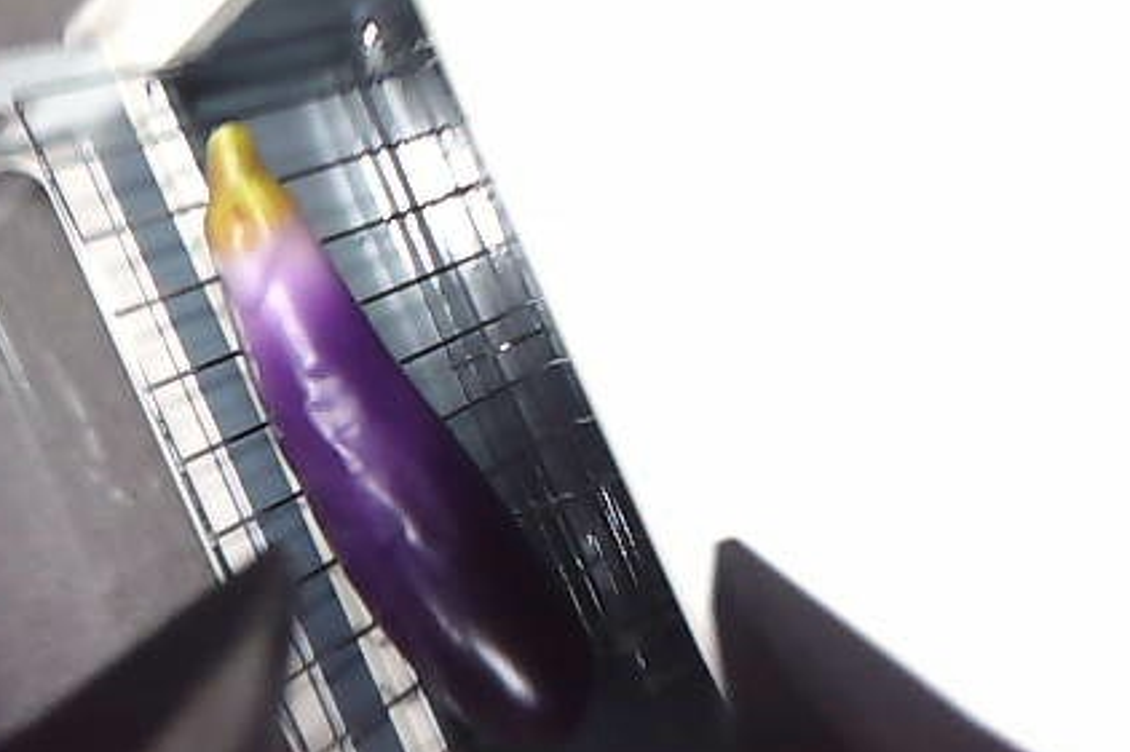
[request] Determine the length of the eggplant. (Unit: metres) No need to be exact. Just the number.
[reply] 0.18
[request] Would the eggplant make it through a 0.1 metres-wide passage? (yes/no)
[reply] yes
[request] What's the distance to the eggplant from the camera position? (Unit: metres) No need to be exact. Just the number.
[reply] 0.34
